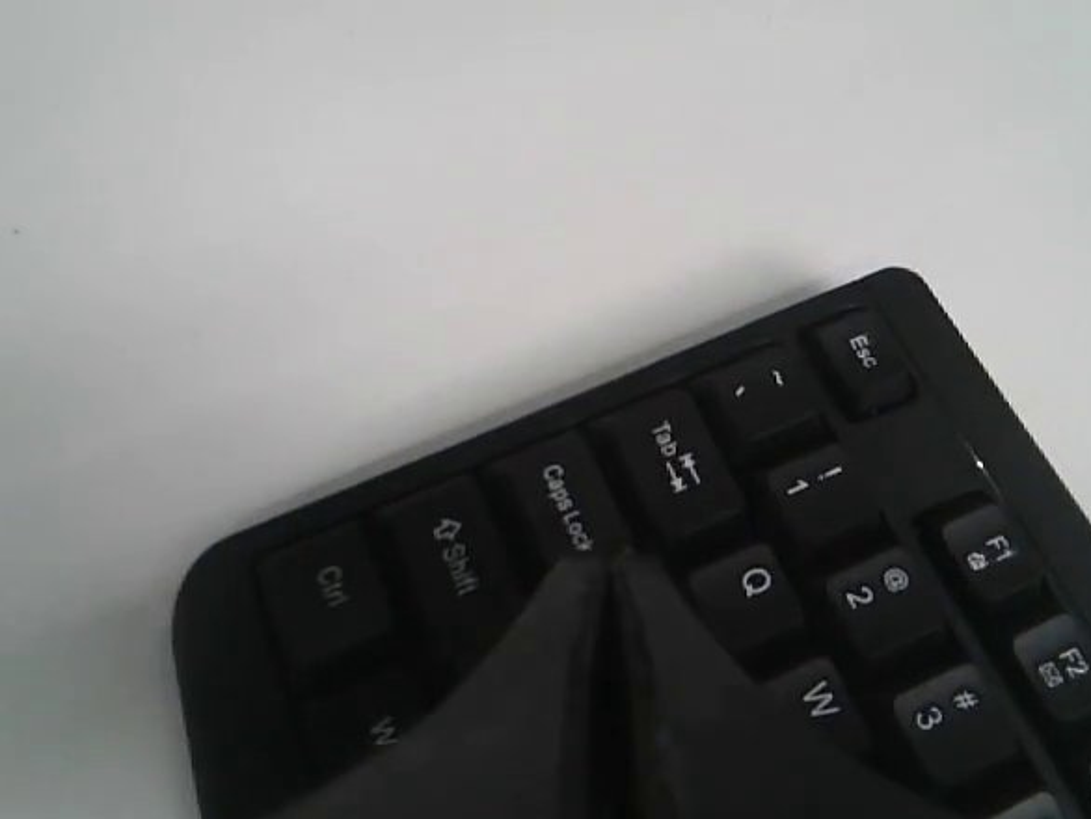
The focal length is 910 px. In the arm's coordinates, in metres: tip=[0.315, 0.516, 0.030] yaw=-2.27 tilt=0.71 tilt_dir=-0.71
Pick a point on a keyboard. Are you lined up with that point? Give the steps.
Keyboard: pixel (782, 449)
Where the gripper would land if lowered vertically: (597, 685)
Gap right in the image ≈ 0.030 m
Gap up in the image ≈ 0.037 m
Image right, in the arm's axes = (cos(yaw), sin(yaw)) = (cos(-2.27), sin(-2.27)) = (-0.644, -0.765)
Image up, in the arm's axes = (-sin(yaw), cos(yaw)) = (0.765, -0.644)
Move = gap right * image right + gap up * image up = 0.030 * (-0.644, -0.765) + 0.037 * (0.765, -0.644) = (0.009, -0.047) m
Goal = tip + move = (0.315, 0.516) + (0.009, -0.047) = (0.324, 0.469) m
Distance to move = sqrt(0.009^2 + (-0.047)^2) = 0.048 m
Lined up (within 0.02 m)? 0.048 >= 0.02, so no
